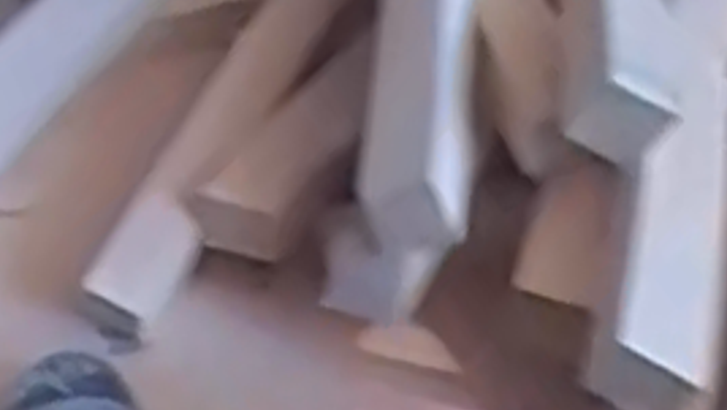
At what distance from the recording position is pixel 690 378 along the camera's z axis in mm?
774

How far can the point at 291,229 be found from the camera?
0.932 metres

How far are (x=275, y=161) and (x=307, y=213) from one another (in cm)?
4.6

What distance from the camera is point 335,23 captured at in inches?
39.32

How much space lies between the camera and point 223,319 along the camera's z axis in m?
0.929

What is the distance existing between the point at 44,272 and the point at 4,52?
0.145 metres

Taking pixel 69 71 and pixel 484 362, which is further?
pixel 69 71

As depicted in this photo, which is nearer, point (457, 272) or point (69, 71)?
point (457, 272)

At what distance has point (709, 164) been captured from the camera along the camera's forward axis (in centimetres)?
81.8

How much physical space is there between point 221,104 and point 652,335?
315 mm

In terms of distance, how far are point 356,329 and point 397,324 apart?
0.95 inches

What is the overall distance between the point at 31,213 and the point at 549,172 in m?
0.336

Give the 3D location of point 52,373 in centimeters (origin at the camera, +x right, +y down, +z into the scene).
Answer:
(-16.7, 9.1, 86.0)

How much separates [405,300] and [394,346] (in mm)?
58

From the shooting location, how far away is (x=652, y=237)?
2.624 feet

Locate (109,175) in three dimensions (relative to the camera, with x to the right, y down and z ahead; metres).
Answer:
(-0.164, -0.019, 1.030)

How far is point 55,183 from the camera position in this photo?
102.0cm

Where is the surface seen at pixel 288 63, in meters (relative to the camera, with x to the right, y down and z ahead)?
(-0.046, -0.087, 0.995)

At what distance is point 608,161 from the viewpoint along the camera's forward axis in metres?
0.866

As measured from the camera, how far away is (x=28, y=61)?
3.388 ft
